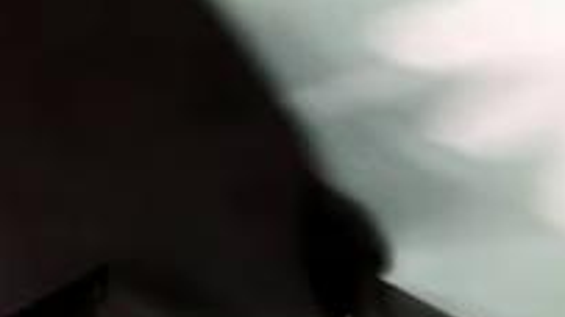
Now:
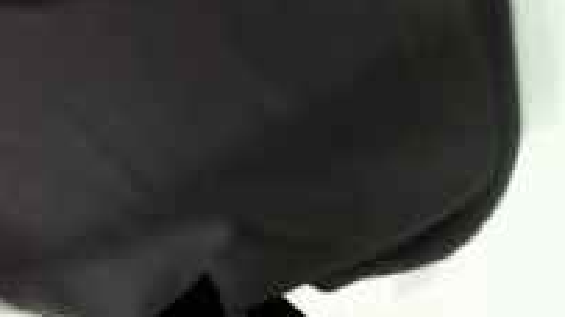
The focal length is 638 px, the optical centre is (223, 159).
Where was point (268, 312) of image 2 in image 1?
on the gripper
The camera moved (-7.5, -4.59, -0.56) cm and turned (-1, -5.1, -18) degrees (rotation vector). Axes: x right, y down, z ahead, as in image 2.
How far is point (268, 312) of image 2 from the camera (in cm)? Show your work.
Match in image 1: it moves with the camera, so can't triangulate
Depth by eye ≈ 15.6 cm
